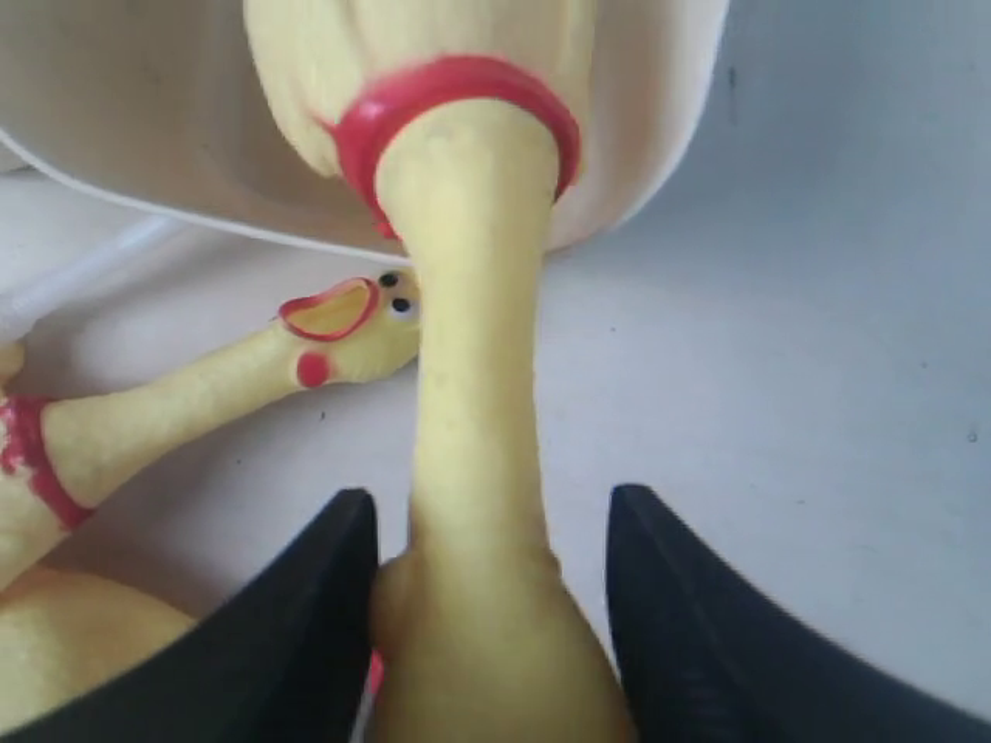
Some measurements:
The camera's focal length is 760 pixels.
If a depth map placed the long yellow rubber chicken @ (445, 107) at the distance where the headless yellow chicken @ (73, 627) really is, would the mapped distance for the long yellow rubber chicken @ (445, 107) be too low or too high?
too high
Sweeping your gaze up the frame from its lower edge, which would you notice first, the headless yellow chicken @ (73, 627) or the long yellow rubber chicken @ (445, 107)?
the headless yellow chicken
If you convert top-origin pixel y to y-up coordinates using y' = height - y, which has the larger y', the headless yellow chicken @ (73, 627) or the long yellow rubber chicken @ (445, 107)?
the long yellow rubber chicken
In a mirror-image copy of this picture, where would the long yellow rubber chicken @ (445, 107) be relative to the headless yellow chicken @ (73, 627): left or right?
left
Counting pixel columns from the left edge, does the headless yellow chicken @ (73, 627) sit in a lower-numbered column than the long yellow rubber chicken @ (445, 107)?
yes
